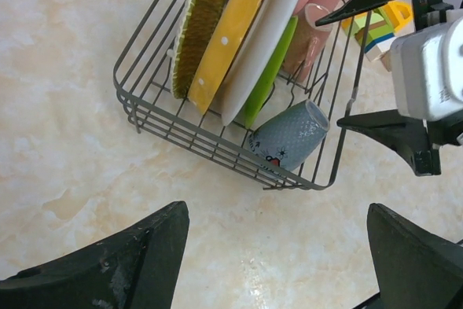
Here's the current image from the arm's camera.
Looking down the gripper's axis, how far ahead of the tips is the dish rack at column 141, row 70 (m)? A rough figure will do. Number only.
0.30
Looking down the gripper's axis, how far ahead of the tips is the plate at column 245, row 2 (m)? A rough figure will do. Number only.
0.22
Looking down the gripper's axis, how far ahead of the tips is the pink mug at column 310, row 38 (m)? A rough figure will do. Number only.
0.34
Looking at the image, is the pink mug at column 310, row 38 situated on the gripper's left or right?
right
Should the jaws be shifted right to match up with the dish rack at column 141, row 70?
no
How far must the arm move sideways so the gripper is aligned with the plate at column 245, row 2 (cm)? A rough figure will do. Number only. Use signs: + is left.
3
